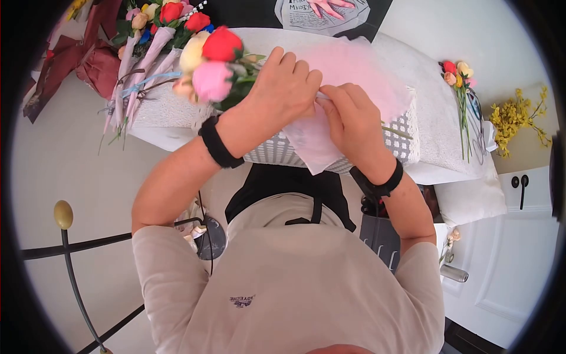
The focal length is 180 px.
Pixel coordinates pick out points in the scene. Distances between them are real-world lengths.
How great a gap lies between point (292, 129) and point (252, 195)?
1.075 ft

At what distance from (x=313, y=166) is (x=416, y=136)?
260mm

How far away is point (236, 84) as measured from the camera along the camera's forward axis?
8.93 inches

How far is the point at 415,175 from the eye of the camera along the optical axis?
0.521 m

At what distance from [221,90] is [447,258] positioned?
3.998 ft

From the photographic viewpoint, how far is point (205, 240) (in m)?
1.162

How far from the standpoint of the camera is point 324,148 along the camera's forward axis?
0.988 feet

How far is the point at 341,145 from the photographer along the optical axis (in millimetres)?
248

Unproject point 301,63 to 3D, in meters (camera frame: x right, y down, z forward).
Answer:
(0.018, -0.160, 0.220)

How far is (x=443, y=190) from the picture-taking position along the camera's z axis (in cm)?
75.4

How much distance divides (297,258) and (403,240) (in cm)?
24.4

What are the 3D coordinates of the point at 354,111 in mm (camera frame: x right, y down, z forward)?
(83, -84, 212)

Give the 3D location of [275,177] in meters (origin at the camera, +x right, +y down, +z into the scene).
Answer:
(-0.044, 0.004, 0.590)

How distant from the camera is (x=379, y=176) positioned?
25.9cm

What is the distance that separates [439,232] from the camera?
26.76 inches

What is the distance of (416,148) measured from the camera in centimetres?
32.1
